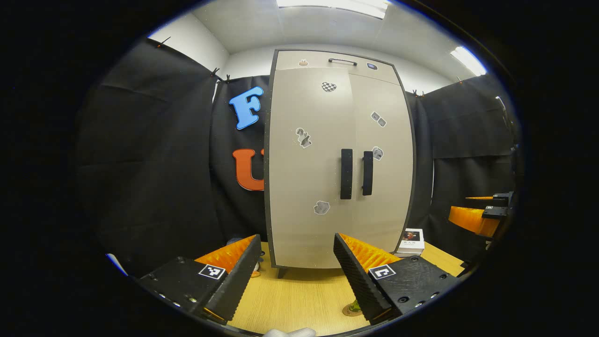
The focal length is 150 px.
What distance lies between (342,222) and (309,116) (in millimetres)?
363

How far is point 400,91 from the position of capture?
39.3cm

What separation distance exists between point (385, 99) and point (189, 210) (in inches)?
42.82

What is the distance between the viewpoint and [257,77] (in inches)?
35.44

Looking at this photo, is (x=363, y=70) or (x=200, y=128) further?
(x=200, y=128)

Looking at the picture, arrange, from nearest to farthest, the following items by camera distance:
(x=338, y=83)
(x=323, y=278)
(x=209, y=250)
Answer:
(x=338, y=83) < (x=323, y=278) < (x=209, y=250)

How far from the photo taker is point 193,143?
701 millimetres

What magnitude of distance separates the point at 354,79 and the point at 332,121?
215 mm

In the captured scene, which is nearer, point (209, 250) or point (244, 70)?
point (209, 250)

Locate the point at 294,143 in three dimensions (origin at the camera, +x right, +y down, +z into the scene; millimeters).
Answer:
(-12, -84, 405)

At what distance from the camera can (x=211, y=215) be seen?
32.28 inches

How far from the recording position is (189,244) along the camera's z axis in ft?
1.936

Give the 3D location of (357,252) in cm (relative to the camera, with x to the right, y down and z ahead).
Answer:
(4.9, 7.9, 10.0)

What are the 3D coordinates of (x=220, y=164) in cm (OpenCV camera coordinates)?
(-52.9, -4.4, 91.1)

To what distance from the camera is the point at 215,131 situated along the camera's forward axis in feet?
2.896

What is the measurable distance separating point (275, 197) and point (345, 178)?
20.3cm

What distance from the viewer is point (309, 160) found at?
0.404 m

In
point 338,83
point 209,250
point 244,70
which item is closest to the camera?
point 338,83

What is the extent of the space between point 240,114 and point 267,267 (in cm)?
108.5

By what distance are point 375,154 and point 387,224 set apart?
0.928 feet

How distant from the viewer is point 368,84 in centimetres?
39.5

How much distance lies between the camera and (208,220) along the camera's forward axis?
78.0 centimetres

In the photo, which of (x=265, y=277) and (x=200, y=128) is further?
(x=200, y=128)
